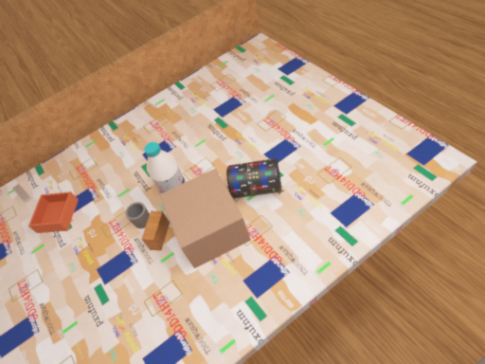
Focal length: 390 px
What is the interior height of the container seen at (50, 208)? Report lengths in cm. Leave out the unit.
2.9
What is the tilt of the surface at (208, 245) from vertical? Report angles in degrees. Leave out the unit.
0
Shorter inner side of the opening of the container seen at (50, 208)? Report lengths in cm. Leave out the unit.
7.1
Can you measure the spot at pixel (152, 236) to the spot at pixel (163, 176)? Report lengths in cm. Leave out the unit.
12.3
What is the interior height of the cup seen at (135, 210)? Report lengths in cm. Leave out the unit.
3.9
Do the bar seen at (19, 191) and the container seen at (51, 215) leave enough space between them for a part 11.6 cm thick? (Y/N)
N
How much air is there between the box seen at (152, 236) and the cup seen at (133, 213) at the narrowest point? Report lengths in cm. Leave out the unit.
1.7
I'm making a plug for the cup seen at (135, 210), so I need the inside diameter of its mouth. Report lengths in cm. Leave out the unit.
3.7
